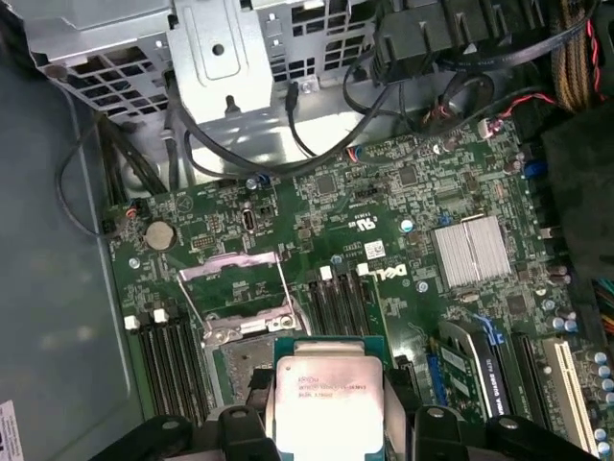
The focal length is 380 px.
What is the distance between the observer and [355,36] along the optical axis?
245mm

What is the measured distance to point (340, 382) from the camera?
14.3cm

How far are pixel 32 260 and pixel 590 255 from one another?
0.316 meters

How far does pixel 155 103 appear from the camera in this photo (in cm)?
27.0

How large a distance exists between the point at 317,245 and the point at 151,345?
0.136 metres

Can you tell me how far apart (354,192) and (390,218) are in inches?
1.25

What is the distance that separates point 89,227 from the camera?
0.259m

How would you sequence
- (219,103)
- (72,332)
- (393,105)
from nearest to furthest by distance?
(219,103) → (72,332) → (393,105)

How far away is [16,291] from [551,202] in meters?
0.321

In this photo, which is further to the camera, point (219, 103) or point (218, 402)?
point (218, 402)

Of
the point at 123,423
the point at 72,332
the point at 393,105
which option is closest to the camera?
the point at 72,332

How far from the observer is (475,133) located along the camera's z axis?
27.3cm

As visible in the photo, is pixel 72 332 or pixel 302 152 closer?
pixel 72 332

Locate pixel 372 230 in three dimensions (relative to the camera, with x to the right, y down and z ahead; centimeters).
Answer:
(4.8, -0.3, 27.0)

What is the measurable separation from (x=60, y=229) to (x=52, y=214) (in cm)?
1.0

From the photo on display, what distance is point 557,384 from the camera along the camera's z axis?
0.835 feet

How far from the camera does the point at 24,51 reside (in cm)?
20.9

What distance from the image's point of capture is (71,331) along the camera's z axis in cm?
21.6

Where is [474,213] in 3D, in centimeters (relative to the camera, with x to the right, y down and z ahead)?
(12.0, -1.5, 26.9)

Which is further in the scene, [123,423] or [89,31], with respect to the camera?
[123,423]

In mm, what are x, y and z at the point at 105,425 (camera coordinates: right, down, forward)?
(-120, 114, 226)

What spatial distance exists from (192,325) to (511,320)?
0.735ft

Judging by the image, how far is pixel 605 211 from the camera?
0.206 m
